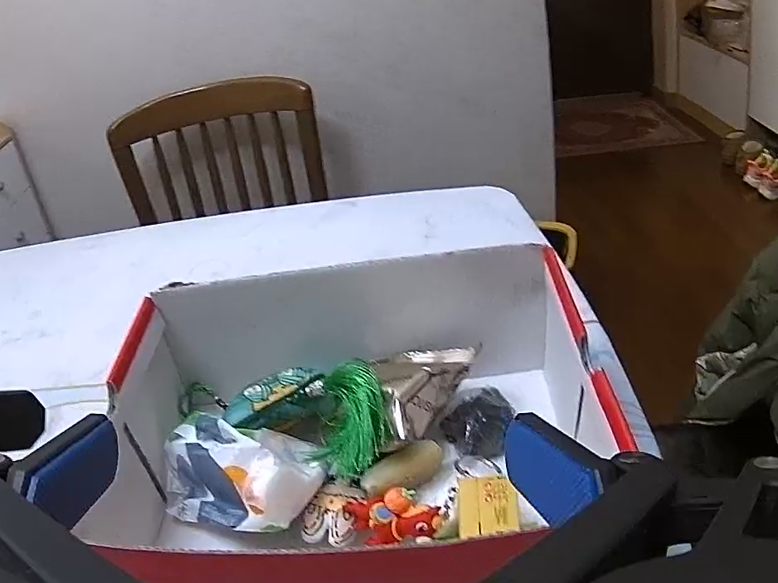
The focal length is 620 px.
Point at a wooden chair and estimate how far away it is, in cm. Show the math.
Position in the image: (220, 151)
Endpoints: (113, 162), (318, 134)
Size in the image = sqrt((318 - 113)^2 + (162 - 134)^2) = 207 px
True size ≈ 43.7 cm
Depth = focal length * true size / size in the image = 620 * 43.7 / 207 = 130.9 cm
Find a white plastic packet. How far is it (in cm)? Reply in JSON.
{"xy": [236, 470], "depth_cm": 32.9}
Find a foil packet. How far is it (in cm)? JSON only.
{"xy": [427, 375], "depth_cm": 37.5}
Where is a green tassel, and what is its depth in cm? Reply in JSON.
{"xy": [357, 404], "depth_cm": 36.5}
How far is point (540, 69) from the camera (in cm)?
128.3
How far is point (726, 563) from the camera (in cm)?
5.4
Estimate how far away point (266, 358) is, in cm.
44.3
